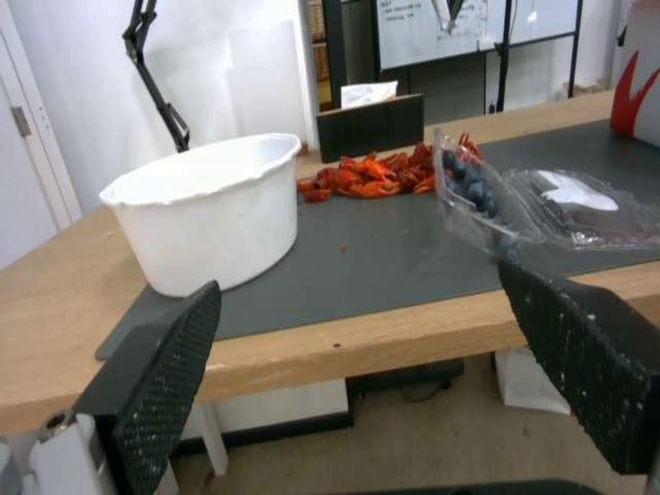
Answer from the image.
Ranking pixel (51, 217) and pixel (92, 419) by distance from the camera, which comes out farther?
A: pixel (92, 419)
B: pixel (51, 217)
B
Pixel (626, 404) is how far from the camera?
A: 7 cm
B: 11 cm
A
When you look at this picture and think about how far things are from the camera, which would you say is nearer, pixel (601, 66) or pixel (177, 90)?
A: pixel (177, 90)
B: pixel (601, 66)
A
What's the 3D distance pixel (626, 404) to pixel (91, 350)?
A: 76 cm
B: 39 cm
B
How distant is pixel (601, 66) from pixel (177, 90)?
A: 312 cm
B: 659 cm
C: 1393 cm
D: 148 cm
A
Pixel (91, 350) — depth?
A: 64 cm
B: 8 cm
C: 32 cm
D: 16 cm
C
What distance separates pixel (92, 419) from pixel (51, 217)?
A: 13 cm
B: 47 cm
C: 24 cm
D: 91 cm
D
